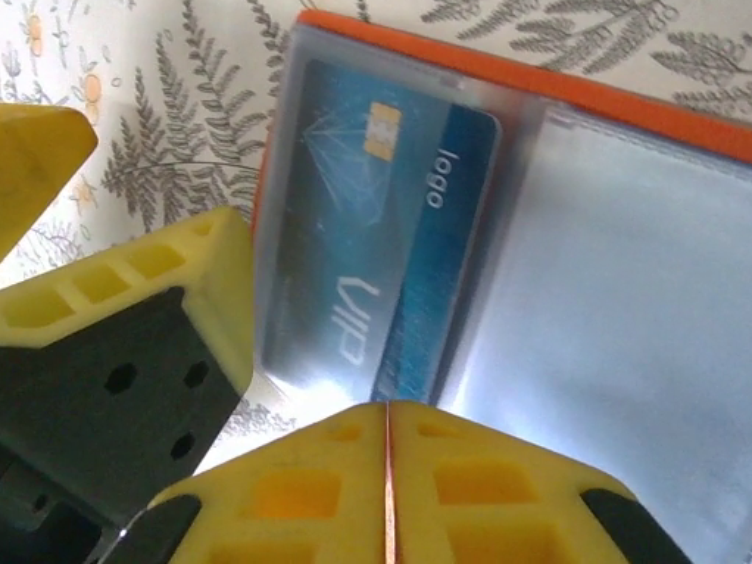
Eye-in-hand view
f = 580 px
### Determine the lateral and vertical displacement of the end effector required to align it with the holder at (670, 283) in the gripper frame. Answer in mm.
Move the gripper 46 mm right and 21 mm up.

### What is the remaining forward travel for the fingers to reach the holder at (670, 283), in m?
0.010 m from the fingertips.

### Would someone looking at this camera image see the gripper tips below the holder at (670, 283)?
Yes.

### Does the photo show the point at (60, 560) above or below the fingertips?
In the photo, the point at (60, 560) is below the fingertips.

